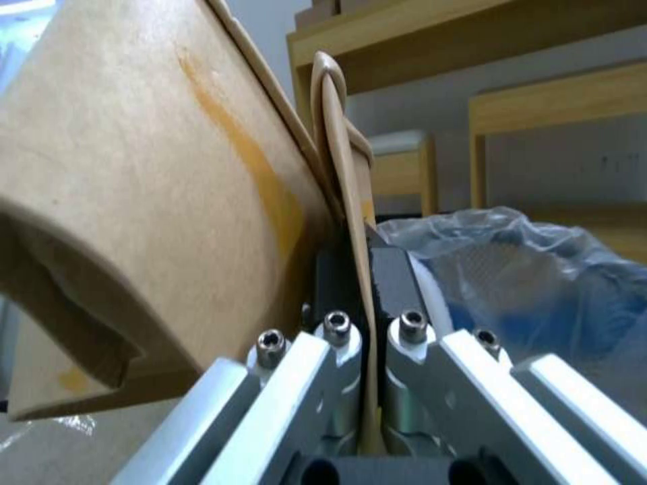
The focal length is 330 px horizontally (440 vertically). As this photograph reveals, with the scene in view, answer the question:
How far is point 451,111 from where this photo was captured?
1.553m

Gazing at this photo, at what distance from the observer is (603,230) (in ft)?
3.588

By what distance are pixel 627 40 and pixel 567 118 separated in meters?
0.535

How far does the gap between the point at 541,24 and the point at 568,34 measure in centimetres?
13.6

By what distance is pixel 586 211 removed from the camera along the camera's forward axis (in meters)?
1.246

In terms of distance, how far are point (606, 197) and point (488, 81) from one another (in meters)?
0.621

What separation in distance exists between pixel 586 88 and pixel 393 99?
838 mm

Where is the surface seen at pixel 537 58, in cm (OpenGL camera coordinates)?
(89.5, 58.5, -137.3)

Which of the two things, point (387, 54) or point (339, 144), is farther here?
point (387, 54)

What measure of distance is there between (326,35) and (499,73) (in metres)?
0.792

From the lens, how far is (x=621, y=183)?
1360 mm

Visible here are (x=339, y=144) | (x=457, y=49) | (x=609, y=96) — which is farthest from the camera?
(x=457, y=49)

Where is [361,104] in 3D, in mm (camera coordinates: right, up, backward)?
(193, 557, -1745)

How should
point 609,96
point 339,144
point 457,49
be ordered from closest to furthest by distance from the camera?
point 339,144 < point 609,96 < point 457,49

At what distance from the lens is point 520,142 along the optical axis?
1494 millimetres

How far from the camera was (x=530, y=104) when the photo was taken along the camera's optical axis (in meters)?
1.056

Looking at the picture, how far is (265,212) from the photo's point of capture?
0.412 feet

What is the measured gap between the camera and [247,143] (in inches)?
4.87

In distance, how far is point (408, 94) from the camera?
162.5 cm

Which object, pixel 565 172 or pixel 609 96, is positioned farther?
pixel 565 172

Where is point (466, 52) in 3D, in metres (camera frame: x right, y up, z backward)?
(0.585, 0.595, -1.354)

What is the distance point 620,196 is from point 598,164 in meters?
0.131

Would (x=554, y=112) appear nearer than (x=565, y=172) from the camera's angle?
Yes
